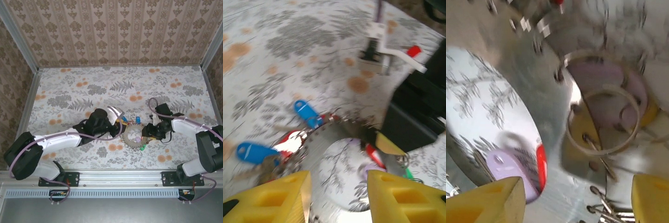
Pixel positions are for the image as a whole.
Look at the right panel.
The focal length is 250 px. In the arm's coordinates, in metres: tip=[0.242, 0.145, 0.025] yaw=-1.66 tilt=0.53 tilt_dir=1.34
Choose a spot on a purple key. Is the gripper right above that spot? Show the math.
Purple key: pixel (598, 76)
Going straight down, the gripper lands at: (586, 176)
Gap right in the image ≈ 0.001 m
Gap up in the image ≈ 0.038 m
Image right, in the arm's axes = (cos(yaw), sin(yaw)) = (cos(-1.66), sin(-1.66)) = (-0.089, -0.996)
Image up, in the arm's axes = (-sin(yaw), cos(yaw)) = (0.996, -0.089)
Move = gap right × image right + gap up × image up = 0.001 × (-0.089, -0.996) + 0.038 × (0.996, -0.089) = (0.038, -0.004) m
New position = tip + move = (0.242, 0.145) + (0.038, -0.004) = (0.280, 0.141) m
Length of the move = √(0.038² + (-0.004)²) = 0.038 m
Lined up (within 0.02 m)? 0.038 ≥ 0.02, so no
